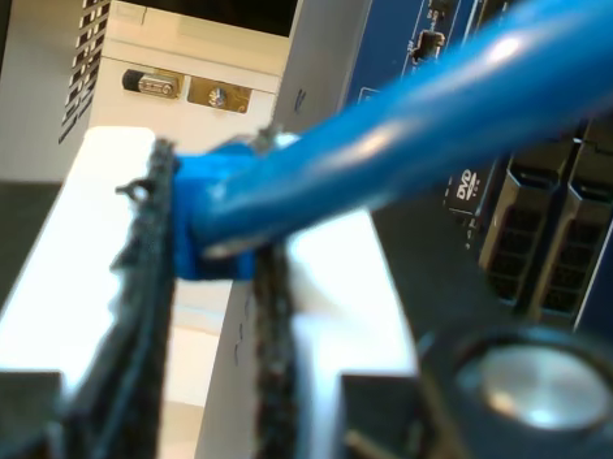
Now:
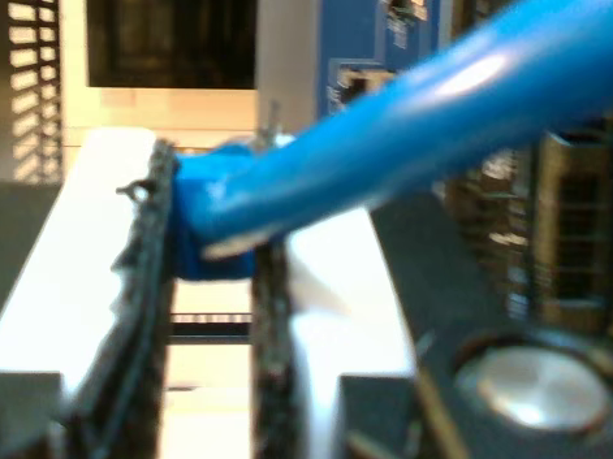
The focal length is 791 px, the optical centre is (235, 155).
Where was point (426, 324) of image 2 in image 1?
on the gripper
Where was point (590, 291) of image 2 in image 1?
[513, 294]
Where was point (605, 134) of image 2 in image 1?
[550, 183]
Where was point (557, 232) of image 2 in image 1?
[497, 247]
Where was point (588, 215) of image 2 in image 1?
[525, 239]
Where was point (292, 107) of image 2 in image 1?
[320, 105]
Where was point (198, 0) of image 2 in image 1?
out of view
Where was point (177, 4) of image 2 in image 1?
out of view
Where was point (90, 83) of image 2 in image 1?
out of view
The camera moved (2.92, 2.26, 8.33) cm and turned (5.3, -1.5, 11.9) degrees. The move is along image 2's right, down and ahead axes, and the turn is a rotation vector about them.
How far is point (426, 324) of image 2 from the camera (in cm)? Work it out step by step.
Match in image 1: it moves with the camera, so can't triangulate
Estimated depth: about 7.2 cm
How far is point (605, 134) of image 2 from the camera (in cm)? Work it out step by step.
Match in image 1: (550, 183)
Lens distortion: small
Without the rotation = (550, 183) rotated by (-5.3, 1.5, -11.9) degrees = (582, 188)
Shift in y = 188 - 134 = 54 px
Pixels from centre = 188 - 155 = 33 px
Depth = (focal length * move down - pixels from centre * move ahead) / shift = (791 * 2.26 - 33 * 8.33) / 54 = (1787.66 - 274.89) / 54 = 1512.77 / 54 = 28.0 cm
